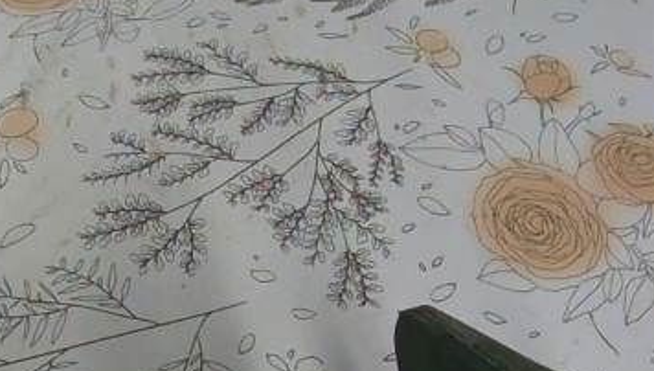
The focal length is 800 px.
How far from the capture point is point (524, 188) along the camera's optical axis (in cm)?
25.3

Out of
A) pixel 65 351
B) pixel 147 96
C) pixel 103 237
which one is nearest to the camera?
pixel 65 351

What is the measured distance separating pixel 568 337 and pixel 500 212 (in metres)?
0.041

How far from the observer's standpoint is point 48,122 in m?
0.231

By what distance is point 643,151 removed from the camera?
27.0 cm

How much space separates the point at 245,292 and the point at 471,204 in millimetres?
74

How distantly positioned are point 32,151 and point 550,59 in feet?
0.566

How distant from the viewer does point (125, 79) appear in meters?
0.246

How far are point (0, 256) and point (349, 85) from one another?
0.399 ft

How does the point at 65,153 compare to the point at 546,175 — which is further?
the point at 546,175

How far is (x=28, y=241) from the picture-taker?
209mm

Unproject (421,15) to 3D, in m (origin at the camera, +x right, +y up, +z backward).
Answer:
(0.030, 0.057, -0.285)

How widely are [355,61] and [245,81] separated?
38 millimetres

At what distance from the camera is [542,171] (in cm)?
25.8

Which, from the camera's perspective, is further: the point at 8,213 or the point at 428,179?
the point at 428,179

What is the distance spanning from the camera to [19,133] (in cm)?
22.7

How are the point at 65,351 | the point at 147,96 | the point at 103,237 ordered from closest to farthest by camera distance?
the point at 65,351 → the point at 103,237 → the point at 147,96

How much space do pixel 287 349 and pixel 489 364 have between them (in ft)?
0.331

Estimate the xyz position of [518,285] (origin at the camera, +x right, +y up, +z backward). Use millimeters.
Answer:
(52, -28, -234)

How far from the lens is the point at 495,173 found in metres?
0.254

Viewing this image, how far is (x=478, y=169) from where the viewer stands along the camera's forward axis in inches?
9.99

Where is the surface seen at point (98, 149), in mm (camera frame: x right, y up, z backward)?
(-68, 11, -230)

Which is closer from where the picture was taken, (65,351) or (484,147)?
(65,351)
